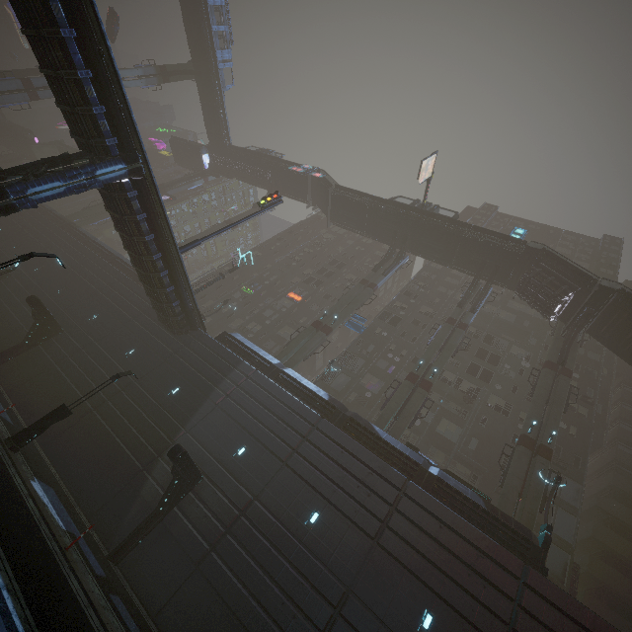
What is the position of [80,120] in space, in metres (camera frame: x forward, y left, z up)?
(14.99, 11.17, 9.25)

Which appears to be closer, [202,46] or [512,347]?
[512,347]

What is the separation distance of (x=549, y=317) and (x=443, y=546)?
24.2m

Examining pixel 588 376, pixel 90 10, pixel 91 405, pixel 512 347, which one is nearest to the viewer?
pixel 90 10

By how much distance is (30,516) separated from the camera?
10.9 metres

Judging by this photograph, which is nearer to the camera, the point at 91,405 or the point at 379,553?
the point at 379,553

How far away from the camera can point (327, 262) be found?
50.2 metres

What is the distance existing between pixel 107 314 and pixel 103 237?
44.6 metres

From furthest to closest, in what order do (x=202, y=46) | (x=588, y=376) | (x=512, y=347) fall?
(x=202, y=46), (x=512, y=347), (x=588, y=376)

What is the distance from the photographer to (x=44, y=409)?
20.7 meters

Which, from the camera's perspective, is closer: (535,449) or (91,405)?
(91,405)

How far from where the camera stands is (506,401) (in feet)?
111

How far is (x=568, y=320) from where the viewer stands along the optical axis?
98.6ft

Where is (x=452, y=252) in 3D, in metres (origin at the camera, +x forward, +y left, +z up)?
(36.47, -15.78, 7.35)

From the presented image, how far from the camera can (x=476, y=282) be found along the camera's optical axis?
116ft

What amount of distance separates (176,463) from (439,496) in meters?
14.0

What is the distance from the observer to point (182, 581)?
14.4m

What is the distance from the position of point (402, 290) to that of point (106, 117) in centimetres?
3756

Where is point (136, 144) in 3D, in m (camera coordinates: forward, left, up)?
(16.62, 9.43, 9.01)

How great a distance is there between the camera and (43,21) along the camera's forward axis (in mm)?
12523

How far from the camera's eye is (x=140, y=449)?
18.6 m

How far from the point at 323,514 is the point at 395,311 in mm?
29283

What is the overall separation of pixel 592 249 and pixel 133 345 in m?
72.0
